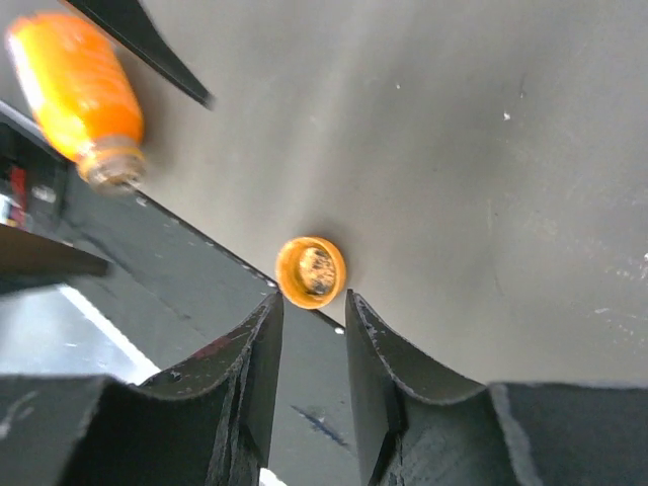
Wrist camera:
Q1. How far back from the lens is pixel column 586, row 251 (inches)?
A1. about 6.6in

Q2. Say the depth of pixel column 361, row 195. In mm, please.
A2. about 216mm

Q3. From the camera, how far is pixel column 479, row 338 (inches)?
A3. about 7.6in

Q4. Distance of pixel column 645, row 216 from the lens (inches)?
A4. about 6.1in

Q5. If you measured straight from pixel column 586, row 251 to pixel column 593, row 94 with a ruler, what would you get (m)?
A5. about 0.065m

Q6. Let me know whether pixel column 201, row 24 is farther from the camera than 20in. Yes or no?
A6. no

